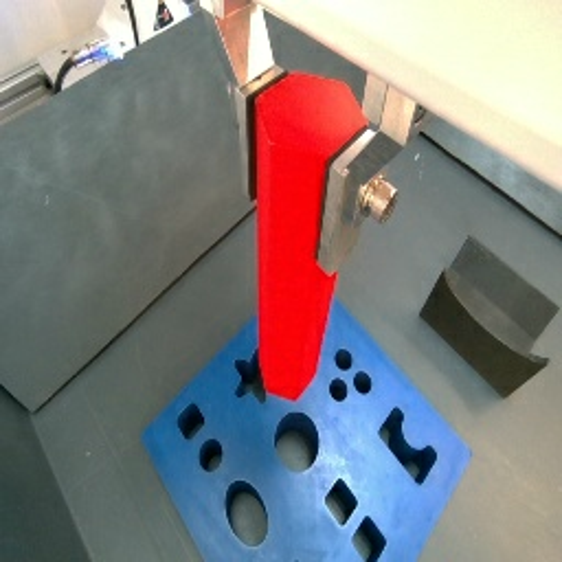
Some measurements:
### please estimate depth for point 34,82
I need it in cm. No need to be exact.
69 centimeters

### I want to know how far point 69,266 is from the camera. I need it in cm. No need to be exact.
39 centimeters

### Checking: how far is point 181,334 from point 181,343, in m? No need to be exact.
0.01 meters

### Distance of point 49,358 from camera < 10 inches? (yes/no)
no

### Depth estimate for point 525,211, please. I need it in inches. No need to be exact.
21 inches

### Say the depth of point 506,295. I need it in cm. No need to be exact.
44 centimeters

